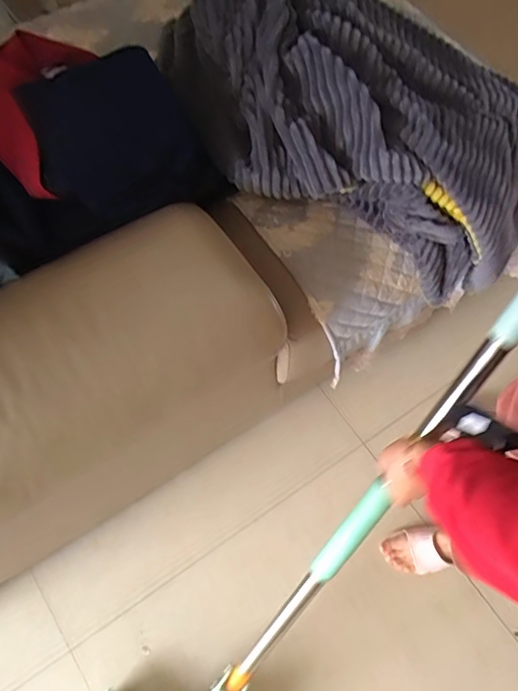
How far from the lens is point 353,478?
48.14 inches

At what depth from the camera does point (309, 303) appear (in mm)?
961

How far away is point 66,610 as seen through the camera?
43.46 inches

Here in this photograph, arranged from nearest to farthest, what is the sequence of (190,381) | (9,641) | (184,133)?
(190,381), (184,133), (9,641)

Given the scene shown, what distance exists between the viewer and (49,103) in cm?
86.0

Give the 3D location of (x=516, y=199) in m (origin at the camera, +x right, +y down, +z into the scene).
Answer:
(0.543, -0.301, 1.039)

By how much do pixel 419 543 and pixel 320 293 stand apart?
0.61 meters

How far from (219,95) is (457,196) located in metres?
0.48

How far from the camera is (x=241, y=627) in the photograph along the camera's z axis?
1.07 m

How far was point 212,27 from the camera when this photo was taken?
3.245 feet

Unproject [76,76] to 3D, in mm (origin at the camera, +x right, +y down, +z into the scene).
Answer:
(-285, -424, 890)

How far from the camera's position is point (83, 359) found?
2.558 feet

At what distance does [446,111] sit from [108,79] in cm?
60.2

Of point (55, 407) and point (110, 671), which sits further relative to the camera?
point (110, 671)

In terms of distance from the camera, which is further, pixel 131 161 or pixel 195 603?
pixel 195 603

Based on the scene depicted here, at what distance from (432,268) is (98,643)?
1.07 meters

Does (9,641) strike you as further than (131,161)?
Yes

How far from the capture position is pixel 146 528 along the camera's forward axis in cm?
118.1

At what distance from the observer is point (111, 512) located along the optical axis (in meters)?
1.16

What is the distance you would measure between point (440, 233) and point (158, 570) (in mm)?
958

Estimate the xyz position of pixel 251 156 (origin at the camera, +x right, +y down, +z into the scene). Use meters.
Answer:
(-0.007, -0.337, 0.956)

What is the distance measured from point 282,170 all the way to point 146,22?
0.68m

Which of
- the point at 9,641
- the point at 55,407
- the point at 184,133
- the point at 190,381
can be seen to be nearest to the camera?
the point at 55,407
